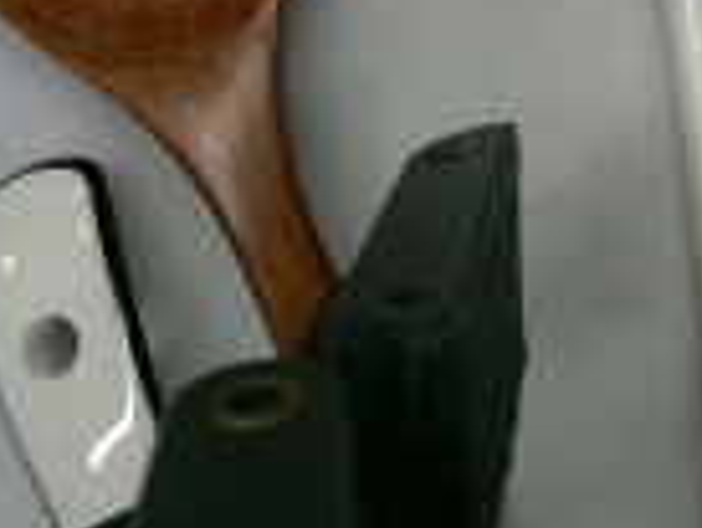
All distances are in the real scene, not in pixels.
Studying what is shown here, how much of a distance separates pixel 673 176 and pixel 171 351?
61 millimetres

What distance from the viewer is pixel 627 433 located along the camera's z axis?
0.425 feet

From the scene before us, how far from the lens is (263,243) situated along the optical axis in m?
0.122

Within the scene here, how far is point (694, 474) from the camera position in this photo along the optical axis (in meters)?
0.129

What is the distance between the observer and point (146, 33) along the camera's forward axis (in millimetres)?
125

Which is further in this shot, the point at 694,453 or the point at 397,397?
the point at 694,453

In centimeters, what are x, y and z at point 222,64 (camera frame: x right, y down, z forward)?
(-1.3, -2.1, 12.3)

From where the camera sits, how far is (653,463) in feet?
0.424

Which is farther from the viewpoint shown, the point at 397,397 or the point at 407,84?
the point at 407,84

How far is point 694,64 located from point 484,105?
1.00 inches

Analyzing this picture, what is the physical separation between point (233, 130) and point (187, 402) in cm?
5.5

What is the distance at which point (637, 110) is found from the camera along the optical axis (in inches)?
5.02

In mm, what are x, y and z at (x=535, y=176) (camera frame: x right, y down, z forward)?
(22, -10, 130)

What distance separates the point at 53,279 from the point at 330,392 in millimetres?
70

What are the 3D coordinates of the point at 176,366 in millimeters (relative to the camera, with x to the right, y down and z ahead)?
(-19, 11, 136)

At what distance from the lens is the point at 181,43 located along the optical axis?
124mm

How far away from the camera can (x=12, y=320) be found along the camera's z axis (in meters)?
0.135

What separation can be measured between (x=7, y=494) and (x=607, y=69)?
82mm

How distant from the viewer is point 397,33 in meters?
0.131

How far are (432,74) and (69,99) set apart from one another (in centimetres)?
4.1
